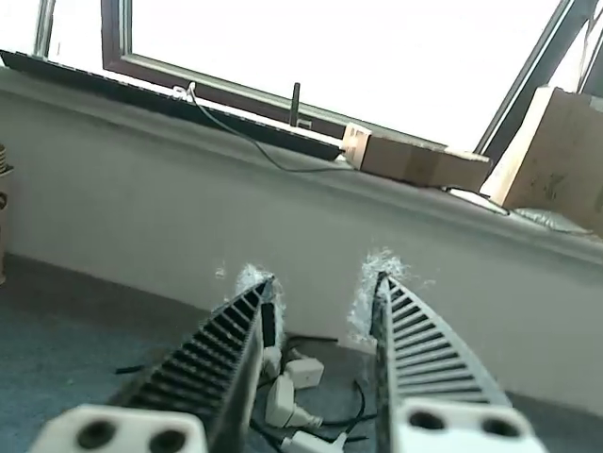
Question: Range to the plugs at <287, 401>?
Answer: That's 0.441 metres.

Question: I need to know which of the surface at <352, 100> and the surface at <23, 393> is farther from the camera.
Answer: The surface at <352, 100> is further.

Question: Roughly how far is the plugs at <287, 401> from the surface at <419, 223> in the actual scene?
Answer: Roughly 0.280 metres.

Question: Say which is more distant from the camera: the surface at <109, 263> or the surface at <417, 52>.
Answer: Looks like the surface at <417, 52>.

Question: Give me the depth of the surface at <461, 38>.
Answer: Approximately 0.733 metres.

